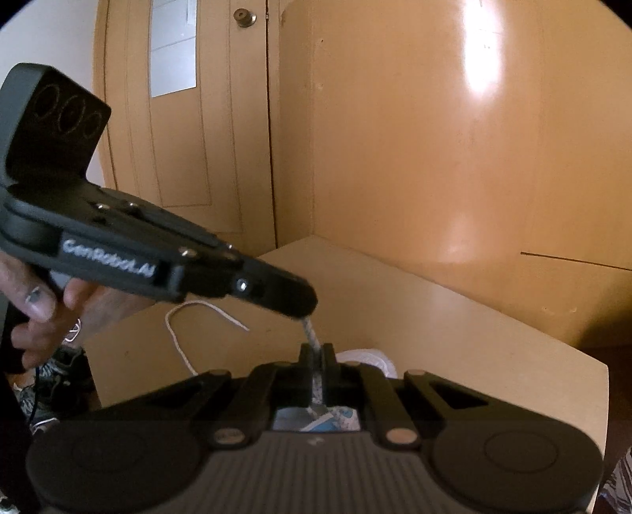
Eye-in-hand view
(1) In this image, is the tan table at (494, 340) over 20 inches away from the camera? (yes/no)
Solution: no
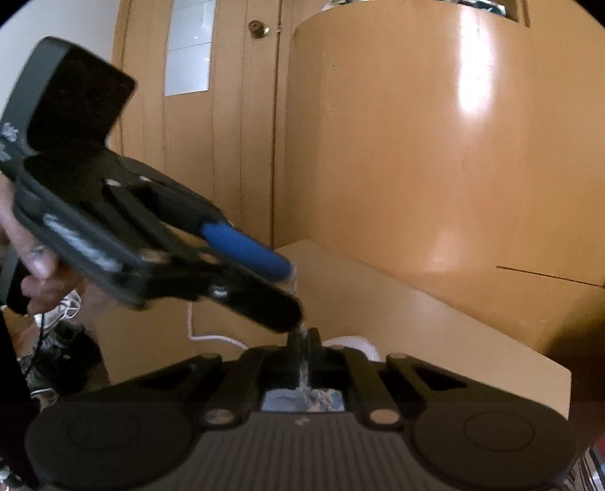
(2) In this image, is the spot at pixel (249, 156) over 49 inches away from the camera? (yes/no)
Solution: no
